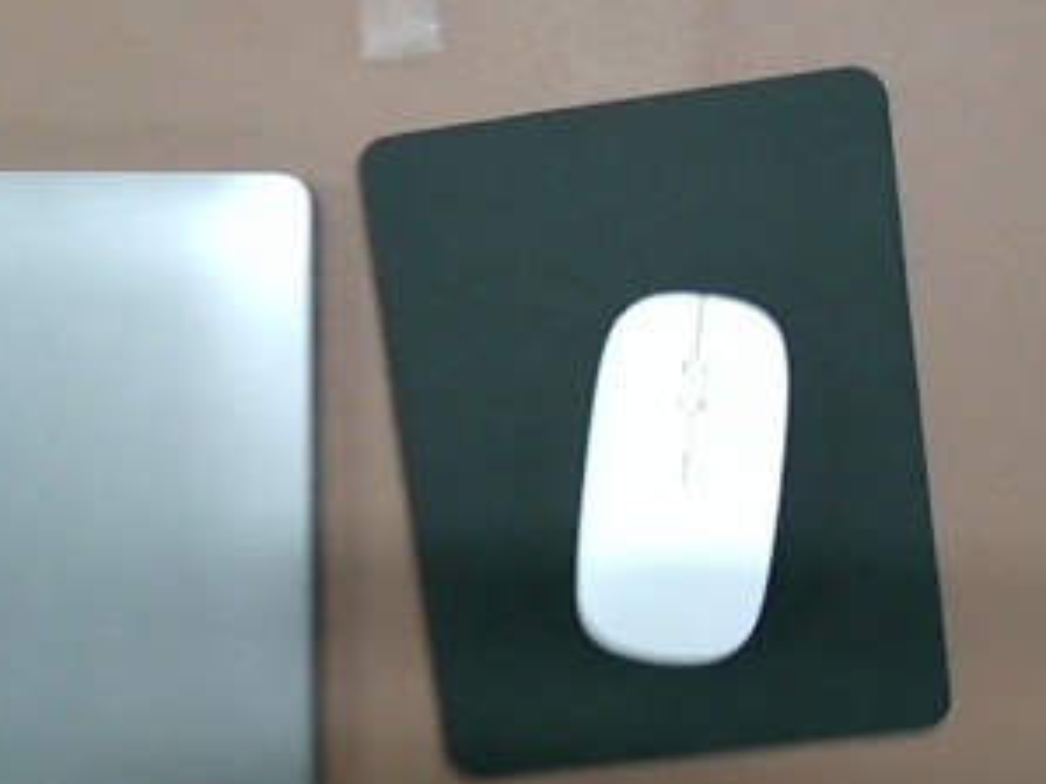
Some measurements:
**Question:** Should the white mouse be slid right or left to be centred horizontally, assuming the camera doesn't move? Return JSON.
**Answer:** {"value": "left"}

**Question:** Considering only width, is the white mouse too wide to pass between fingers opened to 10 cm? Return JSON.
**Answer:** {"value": false}

